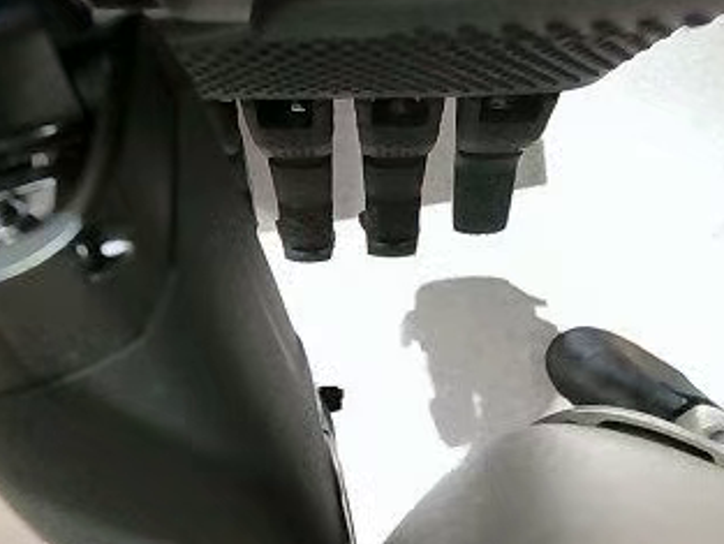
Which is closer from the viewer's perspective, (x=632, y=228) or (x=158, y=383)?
(x=158, y=383)

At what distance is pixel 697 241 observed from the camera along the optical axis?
2.002 ft

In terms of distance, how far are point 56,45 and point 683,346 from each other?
0.62 metres

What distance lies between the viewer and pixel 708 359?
0.59 m

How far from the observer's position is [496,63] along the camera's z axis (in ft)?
0.27

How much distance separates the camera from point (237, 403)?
0.211 feet

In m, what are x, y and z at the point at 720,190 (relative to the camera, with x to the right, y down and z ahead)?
(0.299, -0.065, 0.613)

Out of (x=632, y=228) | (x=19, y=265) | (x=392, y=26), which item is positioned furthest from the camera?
(x=632, y=228)

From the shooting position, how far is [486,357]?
63.2cm

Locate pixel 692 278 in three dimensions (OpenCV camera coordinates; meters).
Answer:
(0.279, 0.008, 0.606)

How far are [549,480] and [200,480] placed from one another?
4.8 cm

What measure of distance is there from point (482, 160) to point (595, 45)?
0.08m

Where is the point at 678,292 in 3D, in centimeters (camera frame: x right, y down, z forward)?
(26.8, 2.0, 60.6)

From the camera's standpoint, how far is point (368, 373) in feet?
2.15

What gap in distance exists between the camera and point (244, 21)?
65 mm

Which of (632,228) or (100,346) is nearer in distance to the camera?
(100,346)

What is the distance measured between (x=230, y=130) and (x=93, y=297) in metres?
0.08

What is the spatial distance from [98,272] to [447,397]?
60.0 centimetres

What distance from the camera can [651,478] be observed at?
0.09m

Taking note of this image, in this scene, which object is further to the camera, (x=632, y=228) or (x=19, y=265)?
(x=632, y=228)

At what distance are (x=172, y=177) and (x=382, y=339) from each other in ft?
1.99

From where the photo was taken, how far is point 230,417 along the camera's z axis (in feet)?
0.21

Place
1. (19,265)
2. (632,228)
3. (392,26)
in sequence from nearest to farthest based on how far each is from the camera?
(19,265)
(392,26)
(632,228)
